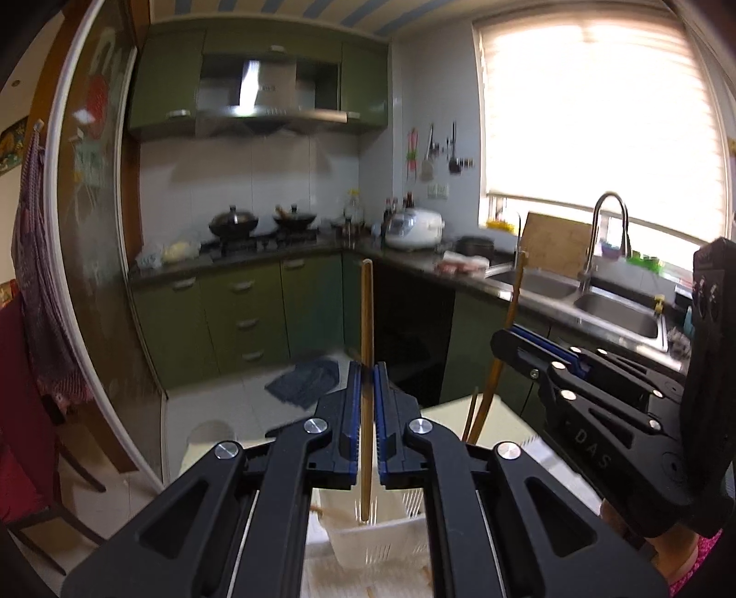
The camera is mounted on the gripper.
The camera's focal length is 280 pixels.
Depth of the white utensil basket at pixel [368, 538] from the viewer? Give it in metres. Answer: That's 0.17m.
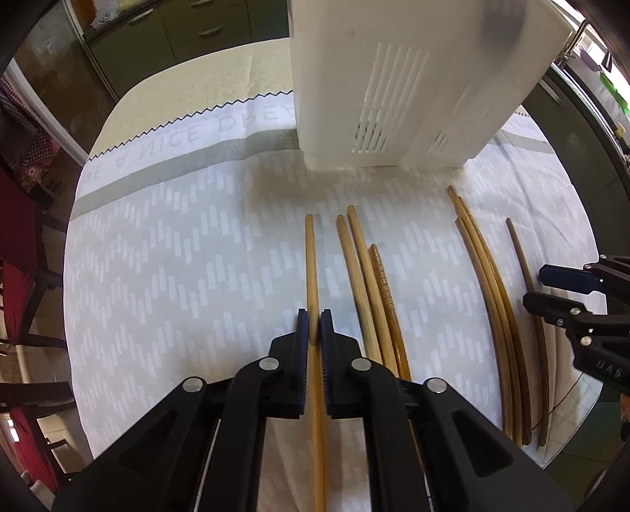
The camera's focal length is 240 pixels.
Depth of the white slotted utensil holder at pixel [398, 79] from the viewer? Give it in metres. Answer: That's 0.08m.
